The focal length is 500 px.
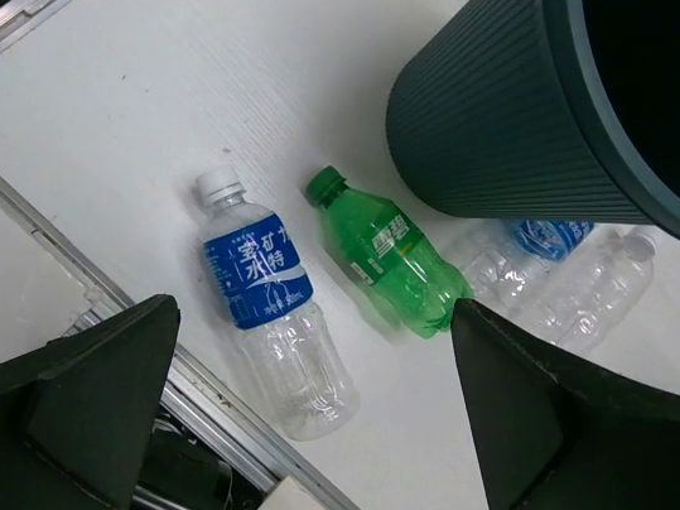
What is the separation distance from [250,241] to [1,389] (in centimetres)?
26.8

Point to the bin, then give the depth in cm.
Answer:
(491,135), 29.0 cm

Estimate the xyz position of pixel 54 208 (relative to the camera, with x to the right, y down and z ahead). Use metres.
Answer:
(-0.209, -0.034, 0.356)

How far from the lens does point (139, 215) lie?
374 millimetres

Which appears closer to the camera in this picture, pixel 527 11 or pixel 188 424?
pixel 527 11

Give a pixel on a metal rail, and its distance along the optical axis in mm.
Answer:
(251, 431), 401 mm

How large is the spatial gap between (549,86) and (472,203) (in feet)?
0.537

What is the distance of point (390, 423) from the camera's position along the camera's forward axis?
1.445 ft

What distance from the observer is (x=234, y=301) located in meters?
0.349

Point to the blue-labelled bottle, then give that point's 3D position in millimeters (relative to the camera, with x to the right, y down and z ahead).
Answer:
(266, 304), at (-51, 35, 345)

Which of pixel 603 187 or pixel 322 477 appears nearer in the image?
pixel 603 187

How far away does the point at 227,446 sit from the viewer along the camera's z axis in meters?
0.395

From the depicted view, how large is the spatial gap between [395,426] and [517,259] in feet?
0.642

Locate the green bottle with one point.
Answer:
(390, 254)

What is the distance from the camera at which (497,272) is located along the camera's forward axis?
0.475 meters

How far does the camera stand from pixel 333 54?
423mm

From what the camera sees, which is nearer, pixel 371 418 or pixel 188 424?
pixel 188 424

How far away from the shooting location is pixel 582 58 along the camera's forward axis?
0.654 ft

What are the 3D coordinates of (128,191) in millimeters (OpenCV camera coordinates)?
(-161, -48, 371)

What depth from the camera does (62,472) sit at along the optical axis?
8.8 centimetres

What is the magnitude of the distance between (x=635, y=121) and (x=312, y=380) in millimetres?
312
